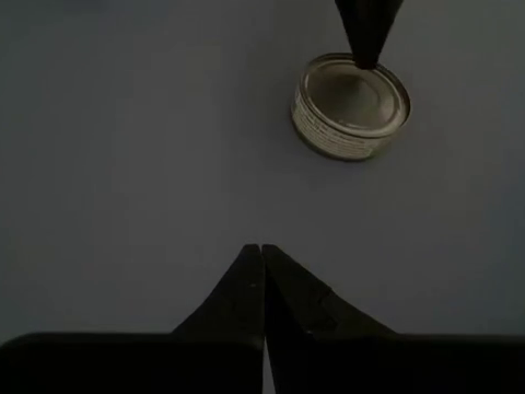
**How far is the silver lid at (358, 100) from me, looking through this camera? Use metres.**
About 0.267 metres

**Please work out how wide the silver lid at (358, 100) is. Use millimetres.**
About 82 millimetres

